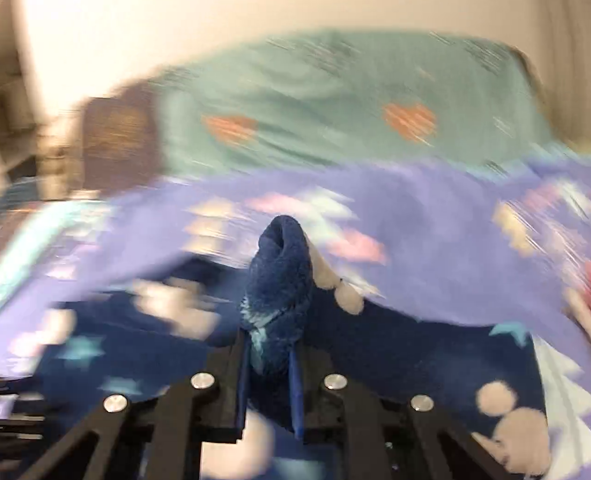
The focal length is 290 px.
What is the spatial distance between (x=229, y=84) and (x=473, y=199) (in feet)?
2.71

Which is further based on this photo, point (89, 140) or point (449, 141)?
point (89, 140)

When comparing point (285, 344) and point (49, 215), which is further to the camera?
point (49, 215)

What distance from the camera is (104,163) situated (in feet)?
3.22

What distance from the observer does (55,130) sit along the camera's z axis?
3.133ft

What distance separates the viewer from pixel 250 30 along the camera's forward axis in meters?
0.83

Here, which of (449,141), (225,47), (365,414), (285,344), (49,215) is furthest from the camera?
(225,47)

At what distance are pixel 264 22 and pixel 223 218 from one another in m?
0.82

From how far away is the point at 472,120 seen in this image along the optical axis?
73.6cm

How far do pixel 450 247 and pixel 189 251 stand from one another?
1.510 ft

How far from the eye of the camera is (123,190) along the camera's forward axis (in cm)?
96.6

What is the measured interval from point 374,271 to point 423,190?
0.790ft

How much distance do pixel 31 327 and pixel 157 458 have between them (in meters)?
0.48

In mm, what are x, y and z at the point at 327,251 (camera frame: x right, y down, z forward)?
(51, 18, 450)

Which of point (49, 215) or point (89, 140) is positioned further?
point (89, 140)

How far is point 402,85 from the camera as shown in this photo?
77.3 cm

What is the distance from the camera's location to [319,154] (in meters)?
0.86

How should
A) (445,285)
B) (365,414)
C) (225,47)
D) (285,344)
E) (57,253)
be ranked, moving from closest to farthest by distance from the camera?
1. (365,414)
2. (285,344)
3. (445,285)
4. (57,253)
5. (225,47)

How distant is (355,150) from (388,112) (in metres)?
0.17

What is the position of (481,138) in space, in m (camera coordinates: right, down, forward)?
(0.607, -0.330, 0.736)

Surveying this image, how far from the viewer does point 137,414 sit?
0.06m

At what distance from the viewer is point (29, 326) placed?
0.980 feet

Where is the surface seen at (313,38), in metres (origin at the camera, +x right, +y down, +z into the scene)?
(0.077, -0.677, 0.784)
